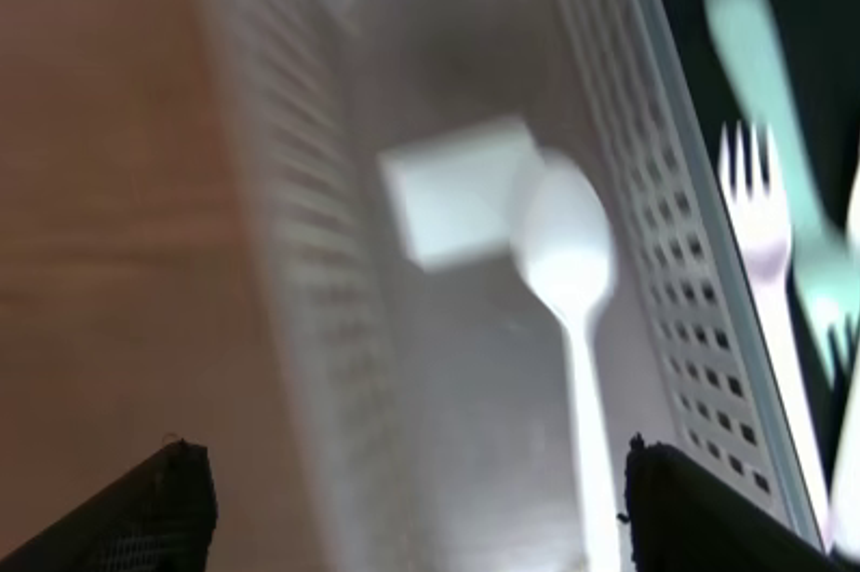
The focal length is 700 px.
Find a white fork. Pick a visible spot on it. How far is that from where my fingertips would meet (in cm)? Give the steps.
Where the fingertips would meet: at (404, 482), depth ≈ 9.5 cm
White fork: at (755, 193), depth ≈ 26.6 cm
Ahead = object depth − fingertip depth = 26.6 − 9.5 = 17.1 cm
Right of the fingertips ≈ 13.2 cm
Down from the fingertips ≈ -4.9 cm
Straight-line distance = √(ahead² + right² + down²) = √(17.1² + 13.2² + (-4.9)²) = 22.2 cm
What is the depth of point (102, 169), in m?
0.316
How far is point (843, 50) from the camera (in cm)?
26.7
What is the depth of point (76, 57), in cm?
32.2
